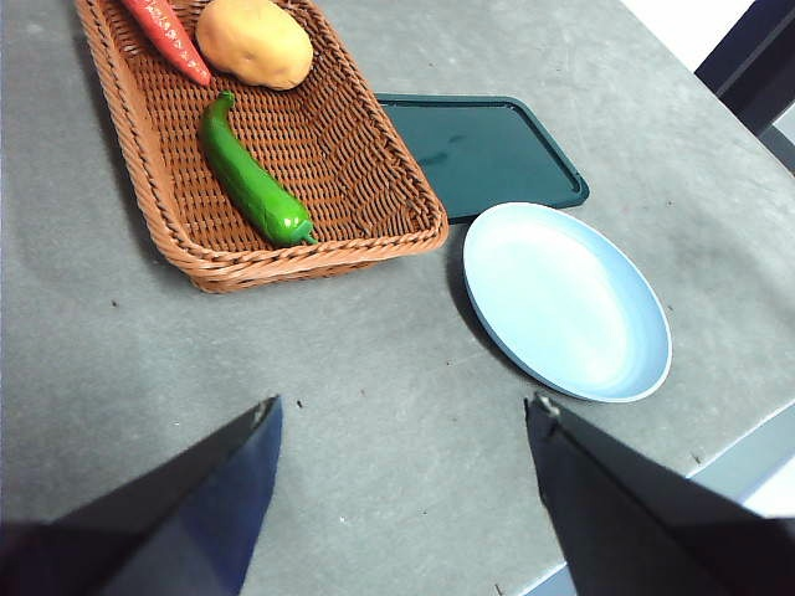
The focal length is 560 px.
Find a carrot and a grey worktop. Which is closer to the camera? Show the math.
Carrot: at (168, 37), depth: about 42.4 cm
Grey worktop: at (374, 397), depth: about 36.7 cm
Compare the depths: 36.7 < 42.4
Answer: grey worktop
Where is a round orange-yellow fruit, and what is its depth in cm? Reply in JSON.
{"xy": [255, 41], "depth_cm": 43.7}
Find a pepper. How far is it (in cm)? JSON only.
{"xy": [251, 174], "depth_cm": 37.7}
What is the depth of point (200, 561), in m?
0.090
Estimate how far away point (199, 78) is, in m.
0.447
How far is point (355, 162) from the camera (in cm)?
44.6
